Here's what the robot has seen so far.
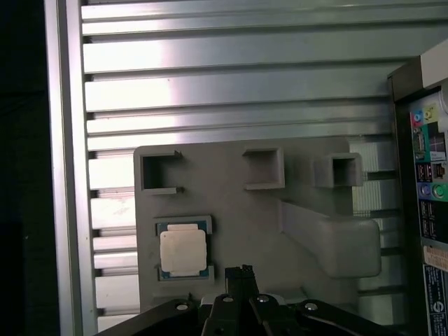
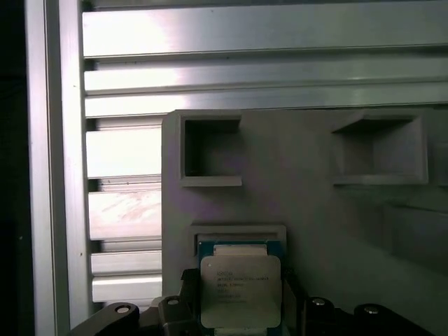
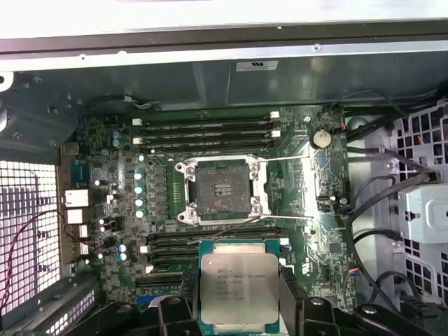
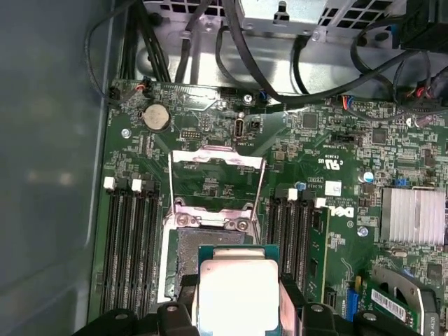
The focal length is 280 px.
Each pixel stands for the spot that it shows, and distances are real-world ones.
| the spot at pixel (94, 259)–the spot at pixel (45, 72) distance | 14.0 cm |
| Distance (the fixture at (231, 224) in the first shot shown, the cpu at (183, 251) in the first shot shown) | 5.3 cm |
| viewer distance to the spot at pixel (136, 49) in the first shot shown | 28.5 cm |
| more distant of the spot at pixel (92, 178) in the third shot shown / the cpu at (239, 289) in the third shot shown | The spot at pixel (92, 178) in the third shot shown |
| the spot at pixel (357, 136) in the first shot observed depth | 28.9 cm |
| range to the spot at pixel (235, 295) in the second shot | 14.4 cm |
